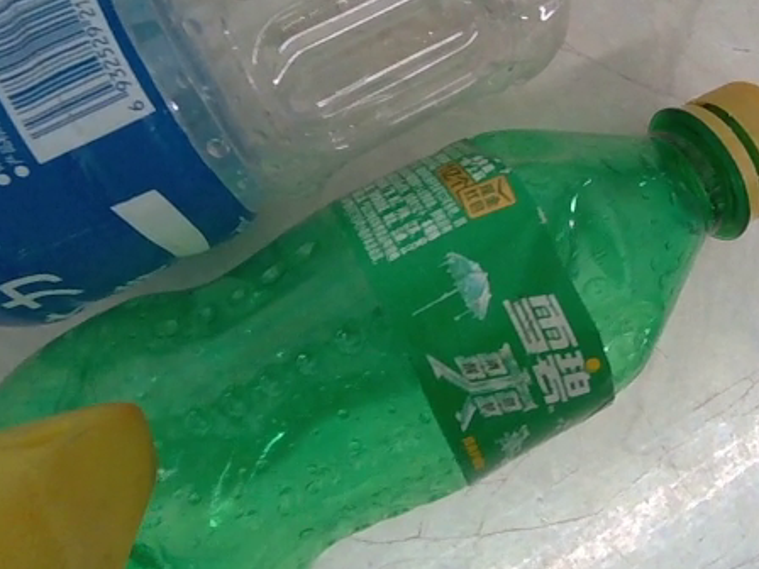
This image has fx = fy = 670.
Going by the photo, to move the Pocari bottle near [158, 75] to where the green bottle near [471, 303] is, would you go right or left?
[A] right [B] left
A

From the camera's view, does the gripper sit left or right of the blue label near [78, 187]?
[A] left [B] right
B

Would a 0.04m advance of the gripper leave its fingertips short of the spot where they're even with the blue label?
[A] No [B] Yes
A

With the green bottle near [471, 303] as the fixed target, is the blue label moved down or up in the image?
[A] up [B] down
B

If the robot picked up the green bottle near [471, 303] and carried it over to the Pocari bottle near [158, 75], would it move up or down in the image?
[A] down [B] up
B

